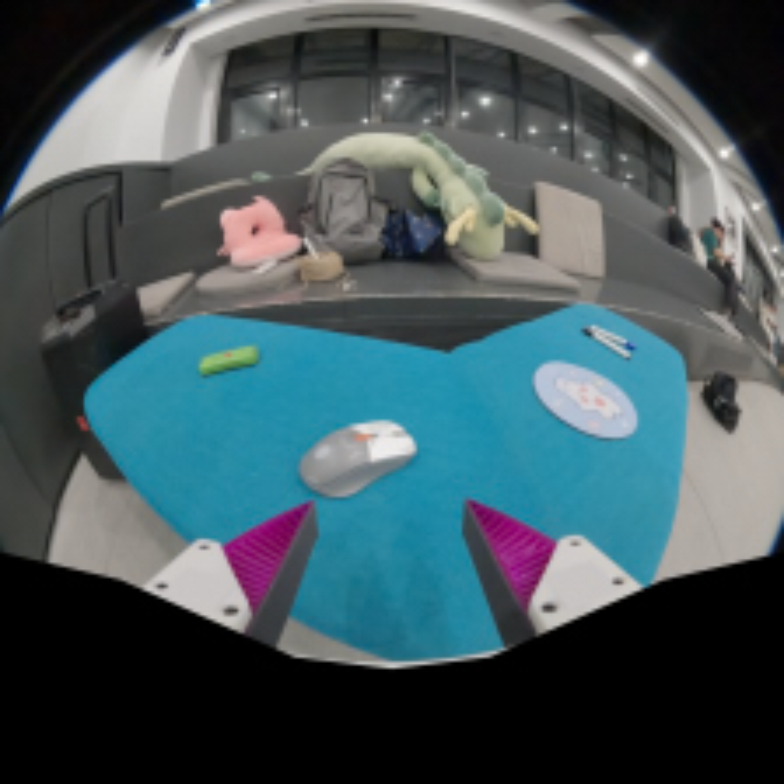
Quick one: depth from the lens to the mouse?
Approximately 29.6 centimeters
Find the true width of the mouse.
Approximately 6.6 centimeters
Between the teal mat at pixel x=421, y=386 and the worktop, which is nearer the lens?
The worktop
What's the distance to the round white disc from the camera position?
Approximately 42.8 centimeters
